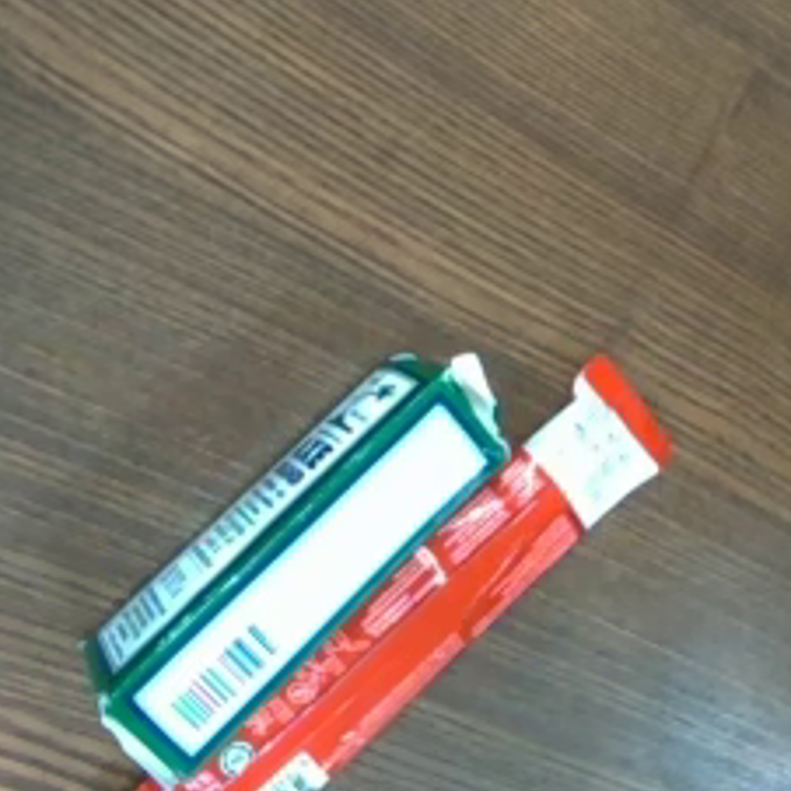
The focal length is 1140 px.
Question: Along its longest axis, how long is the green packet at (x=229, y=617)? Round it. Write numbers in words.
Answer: four inches

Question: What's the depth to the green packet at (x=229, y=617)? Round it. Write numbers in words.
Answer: nine inches

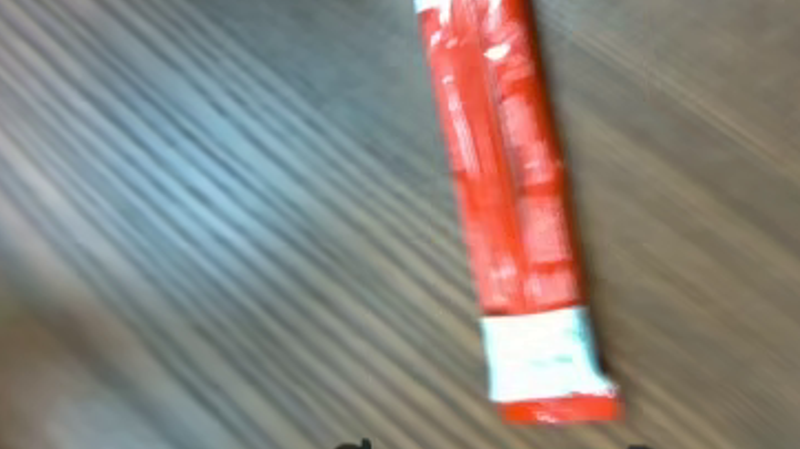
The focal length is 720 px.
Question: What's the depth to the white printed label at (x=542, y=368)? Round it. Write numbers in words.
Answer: eight inches

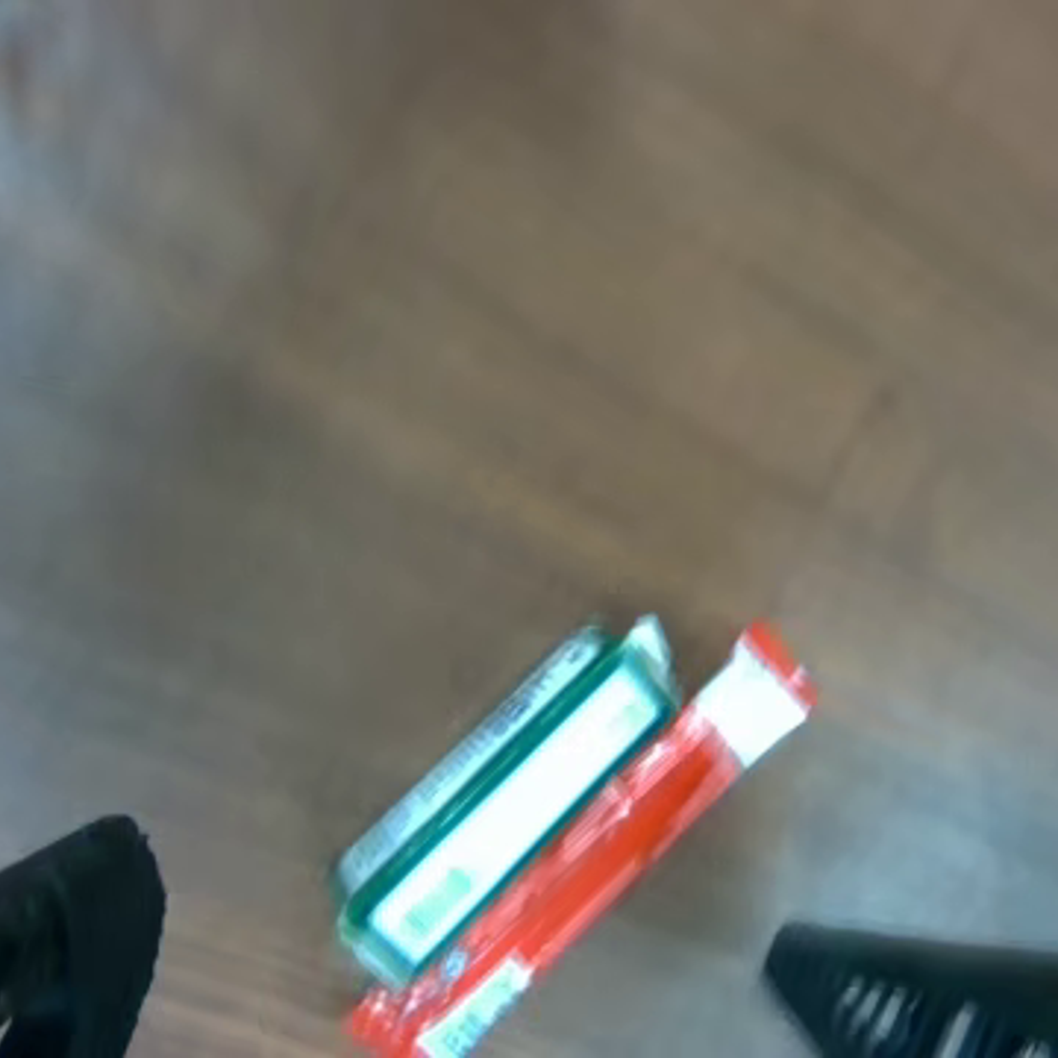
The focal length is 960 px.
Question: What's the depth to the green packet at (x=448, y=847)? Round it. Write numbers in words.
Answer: nine inches

